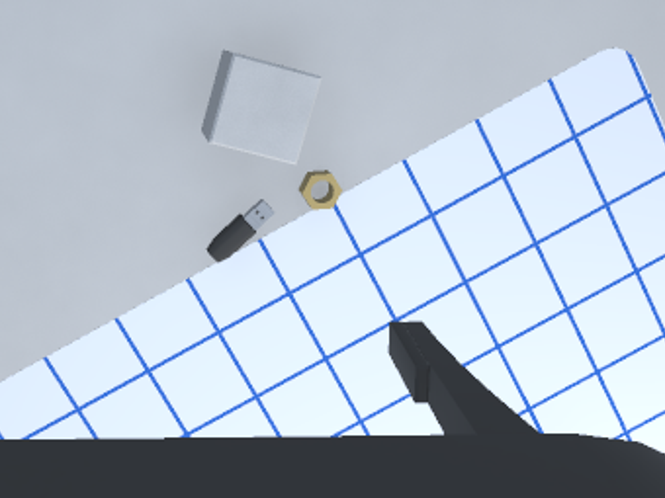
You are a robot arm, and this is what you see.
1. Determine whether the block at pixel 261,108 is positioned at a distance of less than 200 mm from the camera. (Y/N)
N
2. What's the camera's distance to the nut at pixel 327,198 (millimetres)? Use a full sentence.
Relative to the camera, the nut at pixel 327,198 sits at a depth of 336 mm.
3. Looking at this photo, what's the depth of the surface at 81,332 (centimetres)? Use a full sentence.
In this image, the depth of the surface at 81,332 is roughly 33.0 cm.
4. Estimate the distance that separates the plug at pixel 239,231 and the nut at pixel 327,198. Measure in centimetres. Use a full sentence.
The real-world distance between the plug at pixel 239,231 and the nut at pixel 327,198 is approximately 4.4 cm.
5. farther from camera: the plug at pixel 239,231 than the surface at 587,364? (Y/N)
N
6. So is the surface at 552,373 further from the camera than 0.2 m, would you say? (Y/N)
Y
